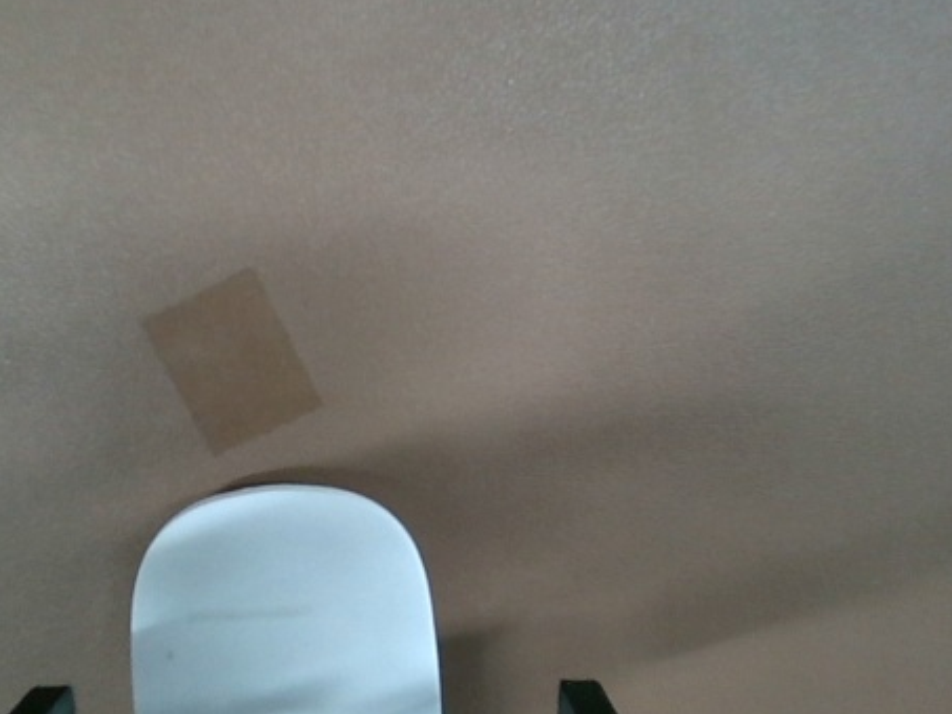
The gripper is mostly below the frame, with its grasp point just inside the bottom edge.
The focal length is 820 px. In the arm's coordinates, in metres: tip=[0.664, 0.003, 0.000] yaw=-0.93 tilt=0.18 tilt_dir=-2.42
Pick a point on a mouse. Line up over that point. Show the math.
Mouse: at (291, 689)
Spot straight below the gripper: (321, 699)
Gap right in the image ~ -0.006 m
Gap up in the image ~ 0.007 m
Image right, in the arm's axes = (cos(yaw), sin(yaw)) = (cos(-0.93), sin(-0.93)) = (0.598, -0.802)
Image up, in the arm's axes = (-sin(yaw), cos(yaw)) = (0.802, 0.598)
Move = gap right * image right + gap up * image up = -0.006 * (0.598, -0.802) + 0.007 * (0.802, 0.598) = (0.002, 0.009) m
Goal = tip + move = (0.664, 0.003) + (0.002, 0.009) = (0.666, 0.012) m
Length of the move = sqrt(0.002**2 + 0.009**2) = 0.009 m
Lined up before moving (within 0.02 m)? 0.009 < 0.02, so yes
